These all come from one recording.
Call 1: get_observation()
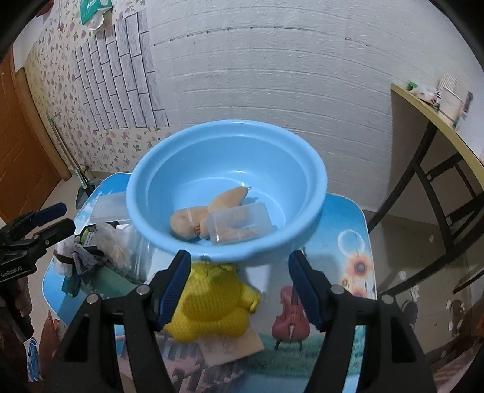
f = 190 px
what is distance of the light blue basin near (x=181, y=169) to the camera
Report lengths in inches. 11.9
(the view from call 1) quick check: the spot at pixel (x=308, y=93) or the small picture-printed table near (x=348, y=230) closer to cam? small picture-printed table near (x=348, y=230)
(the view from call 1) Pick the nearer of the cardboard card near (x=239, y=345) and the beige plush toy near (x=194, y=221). cardboard card
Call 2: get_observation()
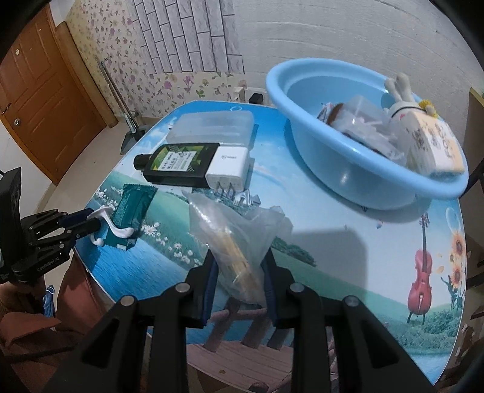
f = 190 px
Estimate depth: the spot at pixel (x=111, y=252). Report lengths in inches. 7.0
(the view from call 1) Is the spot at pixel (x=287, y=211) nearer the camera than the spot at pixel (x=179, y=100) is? Yes
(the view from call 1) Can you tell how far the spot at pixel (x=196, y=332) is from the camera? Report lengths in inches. 5.0
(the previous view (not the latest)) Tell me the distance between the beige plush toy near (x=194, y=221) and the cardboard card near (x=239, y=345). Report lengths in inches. 6.1
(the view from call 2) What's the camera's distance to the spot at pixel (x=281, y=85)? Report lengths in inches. 6.3
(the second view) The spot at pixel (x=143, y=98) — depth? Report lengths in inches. 42.7
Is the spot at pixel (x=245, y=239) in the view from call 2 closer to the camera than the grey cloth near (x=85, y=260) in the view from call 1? Yes
